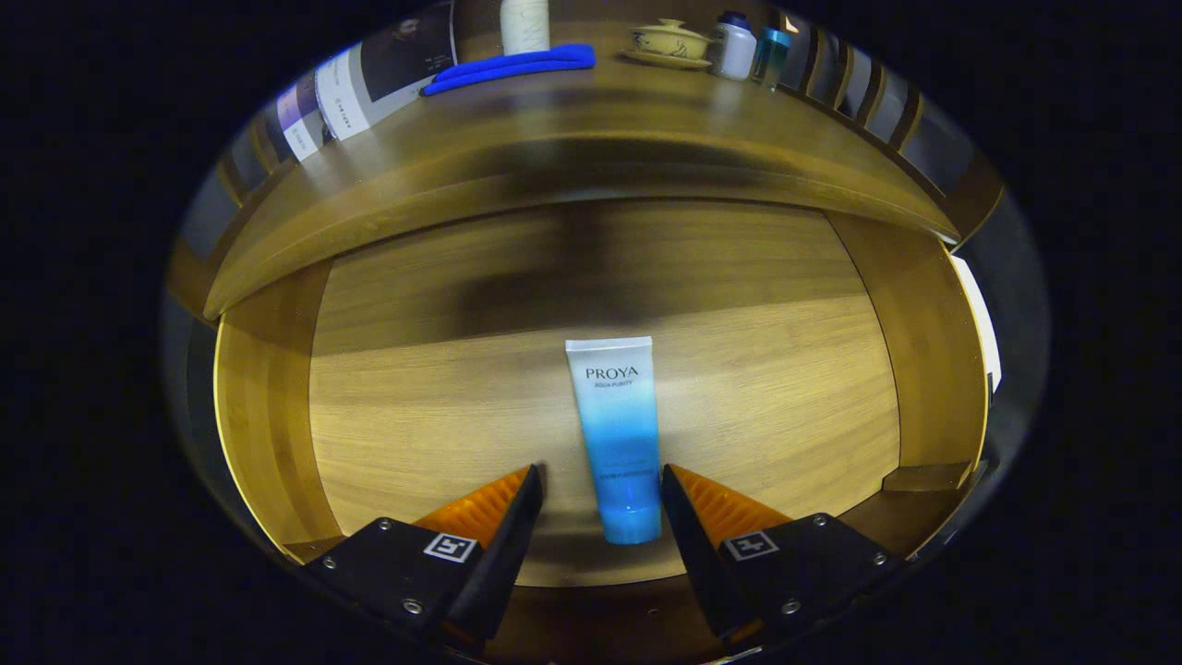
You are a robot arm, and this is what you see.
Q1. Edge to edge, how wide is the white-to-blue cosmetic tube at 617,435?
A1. 1.5 in

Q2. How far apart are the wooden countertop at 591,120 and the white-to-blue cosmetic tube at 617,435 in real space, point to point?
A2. 6.1 in

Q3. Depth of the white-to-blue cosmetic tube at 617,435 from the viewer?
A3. 5.5 in

